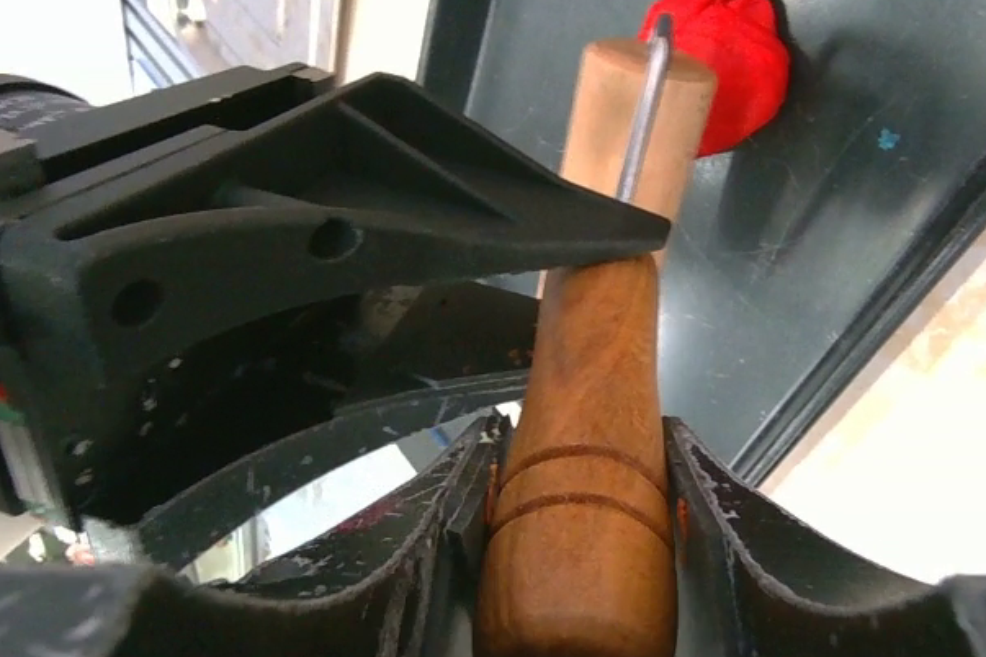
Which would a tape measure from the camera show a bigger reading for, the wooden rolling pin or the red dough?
the red dough
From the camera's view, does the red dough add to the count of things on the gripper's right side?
yes
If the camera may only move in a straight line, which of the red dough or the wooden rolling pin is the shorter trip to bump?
the wooden rolling pin
